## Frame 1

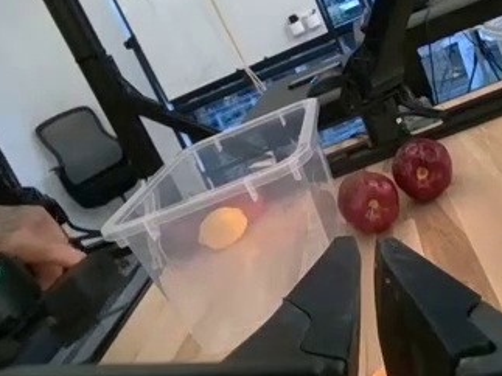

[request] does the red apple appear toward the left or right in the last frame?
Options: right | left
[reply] right
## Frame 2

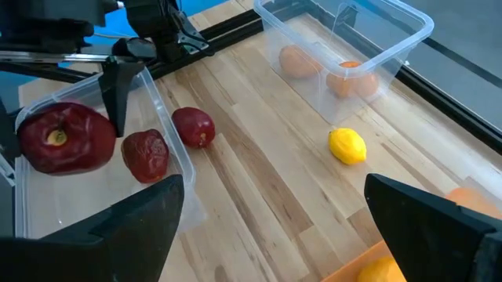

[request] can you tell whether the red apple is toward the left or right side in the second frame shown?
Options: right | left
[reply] left
